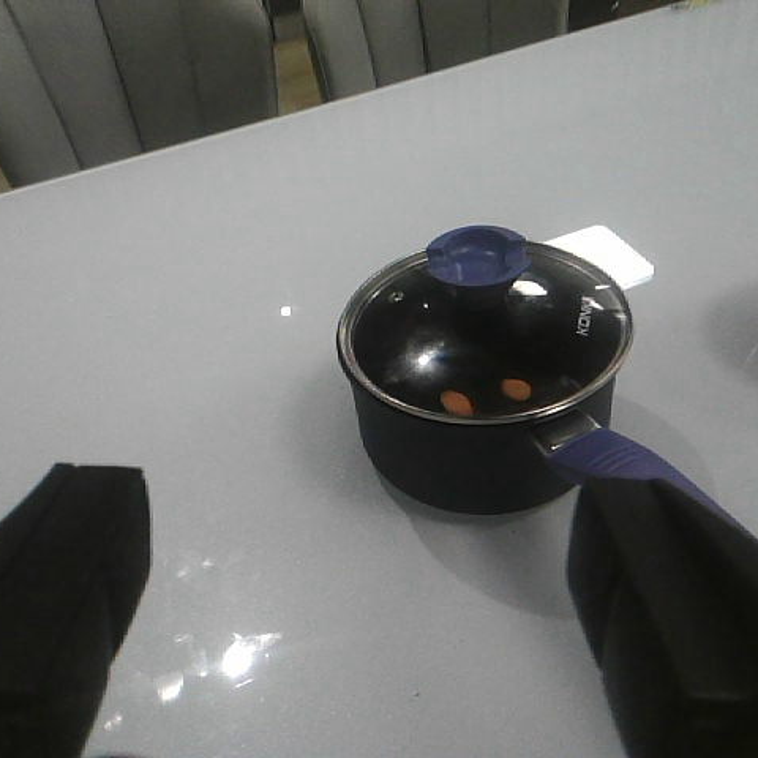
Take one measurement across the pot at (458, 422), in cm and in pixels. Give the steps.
Physical size ≈ 16.5 cm
Edges: (438, 238), (548, 500)
Size in the image = √((548 - 438)² + (500 - 238)²) = 284 px
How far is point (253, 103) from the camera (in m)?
1.342
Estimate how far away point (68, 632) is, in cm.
7.7
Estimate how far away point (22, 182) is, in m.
1.280
